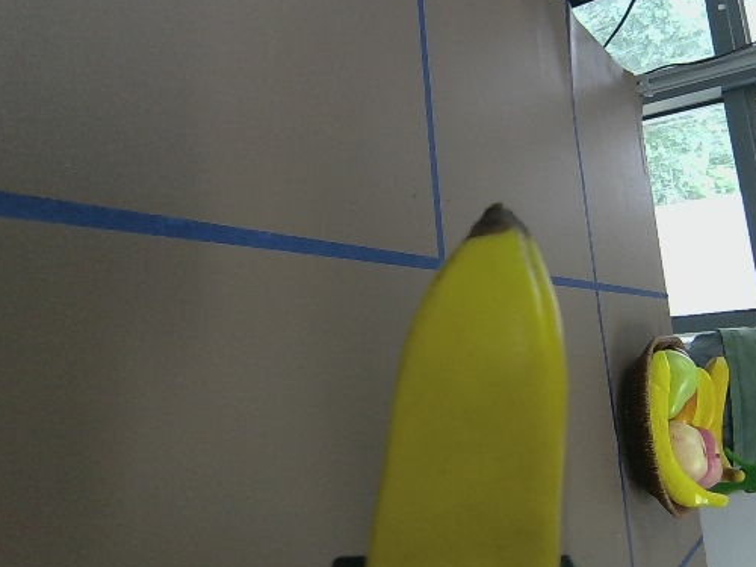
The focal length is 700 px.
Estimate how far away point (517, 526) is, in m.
0.12
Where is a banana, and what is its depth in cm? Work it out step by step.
Position in the image: (469, 502)
Edge pixels: (396, 387), (564, 395)
Size in the image = sqrt((564 - 396)**2 + (395 - 387)**2) = 168 px
Real size ~ 3.1 cm
Depth = focal length * real size / size in the image = 700 * 3.1 / 168 = 12.9 cm
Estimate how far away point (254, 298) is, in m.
0.39
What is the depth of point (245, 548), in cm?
35.0
